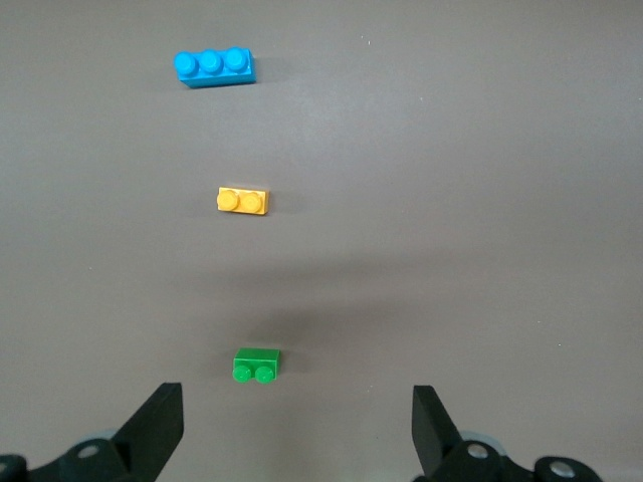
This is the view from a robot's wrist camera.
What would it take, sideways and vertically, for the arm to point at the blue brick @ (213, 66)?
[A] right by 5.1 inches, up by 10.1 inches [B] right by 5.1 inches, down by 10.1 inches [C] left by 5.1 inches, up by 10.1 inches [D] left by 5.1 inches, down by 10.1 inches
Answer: C
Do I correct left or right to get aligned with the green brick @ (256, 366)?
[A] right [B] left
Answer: B
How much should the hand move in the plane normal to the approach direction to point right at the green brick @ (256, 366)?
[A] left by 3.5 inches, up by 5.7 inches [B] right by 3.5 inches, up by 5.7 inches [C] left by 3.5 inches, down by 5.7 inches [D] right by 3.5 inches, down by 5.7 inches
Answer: C
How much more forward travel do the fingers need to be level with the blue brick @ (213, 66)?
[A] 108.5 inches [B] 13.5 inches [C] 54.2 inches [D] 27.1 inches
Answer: B
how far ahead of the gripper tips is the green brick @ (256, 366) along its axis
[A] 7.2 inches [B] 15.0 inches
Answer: B
